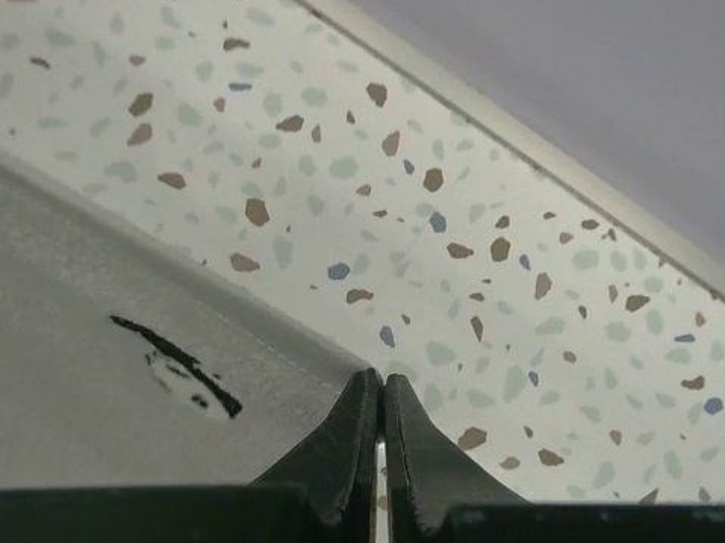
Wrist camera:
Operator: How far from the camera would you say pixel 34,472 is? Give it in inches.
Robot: 10.1 in
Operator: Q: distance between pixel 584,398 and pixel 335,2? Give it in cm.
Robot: 35.3 cm
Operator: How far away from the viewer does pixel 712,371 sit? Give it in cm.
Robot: 43.1 cm
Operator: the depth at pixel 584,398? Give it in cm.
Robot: 41.8 cm
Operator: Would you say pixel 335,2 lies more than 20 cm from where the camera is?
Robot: yep
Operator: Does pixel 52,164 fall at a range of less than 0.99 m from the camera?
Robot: yep
